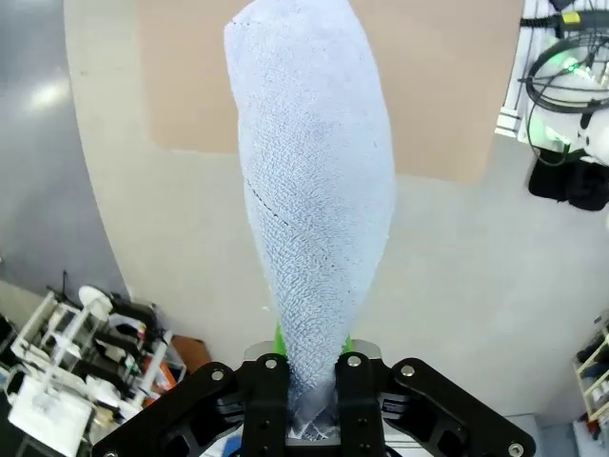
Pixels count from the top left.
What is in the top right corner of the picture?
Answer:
Coiled black cables
Which object has the greater depth, the point at <314, 191> or pixel <410, 22>?
Answer:
Pixel <410, 22>.
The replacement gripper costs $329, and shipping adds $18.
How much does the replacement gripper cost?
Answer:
$329
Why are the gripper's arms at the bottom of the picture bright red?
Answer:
They aren't red; the gripper's arms are black.
Could you tell me how far apart the point at <314, 191> and pixel <39, 199> really are in m?
Answer:
About 2.632 metres.
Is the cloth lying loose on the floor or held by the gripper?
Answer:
Held by the gripper
